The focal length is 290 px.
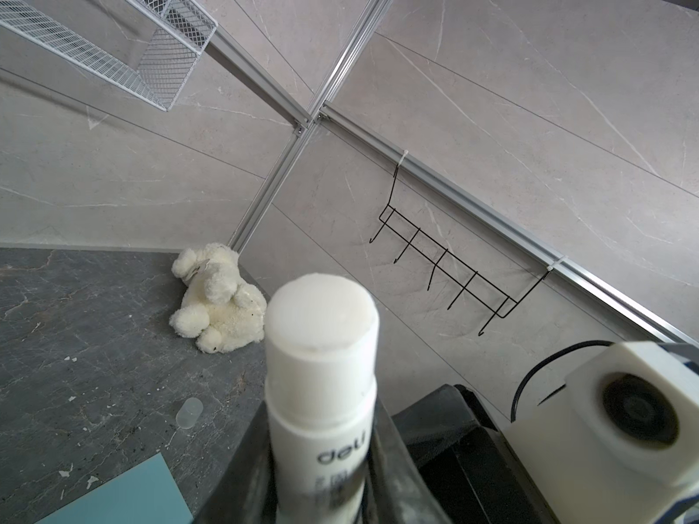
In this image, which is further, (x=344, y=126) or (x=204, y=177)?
(x=344, y=126)

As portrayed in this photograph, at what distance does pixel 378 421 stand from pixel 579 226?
699 millimetres

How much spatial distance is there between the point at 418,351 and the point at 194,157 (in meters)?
0.649

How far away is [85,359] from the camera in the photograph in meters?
0.345

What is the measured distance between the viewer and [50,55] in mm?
328

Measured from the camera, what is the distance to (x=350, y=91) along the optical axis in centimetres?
77.1

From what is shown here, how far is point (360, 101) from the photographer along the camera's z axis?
76.2 centimetres

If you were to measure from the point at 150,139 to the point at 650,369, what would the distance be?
2.121ft

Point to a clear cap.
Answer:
(189, 413)

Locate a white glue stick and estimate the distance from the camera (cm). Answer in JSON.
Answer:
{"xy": [320, 363], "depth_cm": 5.0}

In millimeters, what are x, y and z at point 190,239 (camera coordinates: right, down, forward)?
(-411, -55, 713)

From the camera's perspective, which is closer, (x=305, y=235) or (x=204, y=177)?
(x=204, y=177)

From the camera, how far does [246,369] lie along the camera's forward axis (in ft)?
1.716

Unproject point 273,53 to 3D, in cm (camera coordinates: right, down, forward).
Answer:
(-16.2, -41.1, 58.4)

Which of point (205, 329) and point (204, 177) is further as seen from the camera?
point (204, 177)

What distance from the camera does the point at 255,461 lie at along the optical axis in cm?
7.0

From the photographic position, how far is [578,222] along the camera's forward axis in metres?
0.617

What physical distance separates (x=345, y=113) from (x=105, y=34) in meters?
0.513

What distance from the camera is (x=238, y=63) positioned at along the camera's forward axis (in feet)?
1.683
